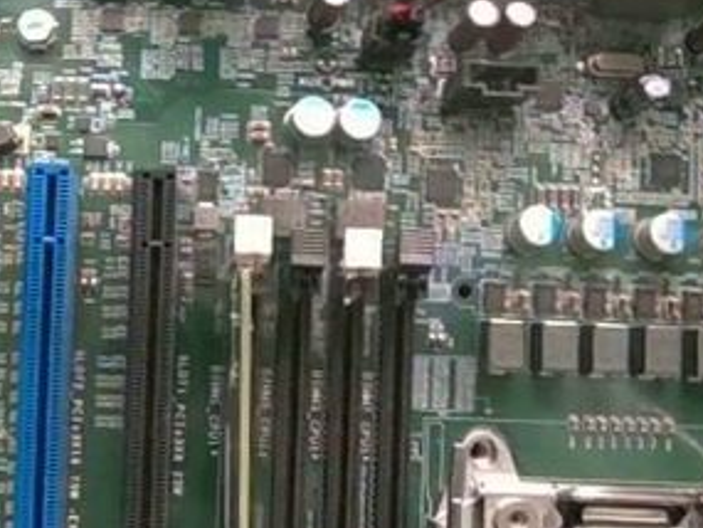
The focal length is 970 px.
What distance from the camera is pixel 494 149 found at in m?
0.209

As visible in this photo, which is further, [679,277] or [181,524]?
[679,277]

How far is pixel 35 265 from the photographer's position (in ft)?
0.594

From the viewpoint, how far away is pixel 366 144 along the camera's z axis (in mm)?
201

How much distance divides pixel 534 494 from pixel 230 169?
0.292ft

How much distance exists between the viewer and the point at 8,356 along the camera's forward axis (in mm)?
187

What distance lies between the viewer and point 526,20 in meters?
0.200

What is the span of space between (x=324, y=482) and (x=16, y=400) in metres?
0.064

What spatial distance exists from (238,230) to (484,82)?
0.059 m

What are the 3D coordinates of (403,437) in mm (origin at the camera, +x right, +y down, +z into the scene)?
(10, 35, 195)

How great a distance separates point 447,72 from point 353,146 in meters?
0.025

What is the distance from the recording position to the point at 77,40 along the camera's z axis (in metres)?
0.195

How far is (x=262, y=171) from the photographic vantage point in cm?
19.9

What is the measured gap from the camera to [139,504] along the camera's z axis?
0.180 metres

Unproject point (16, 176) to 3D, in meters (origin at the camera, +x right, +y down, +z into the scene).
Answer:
(-0.068, -0.018, 0.190)

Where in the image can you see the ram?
(247, 467)

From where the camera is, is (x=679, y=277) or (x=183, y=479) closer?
(x=183, y=479)
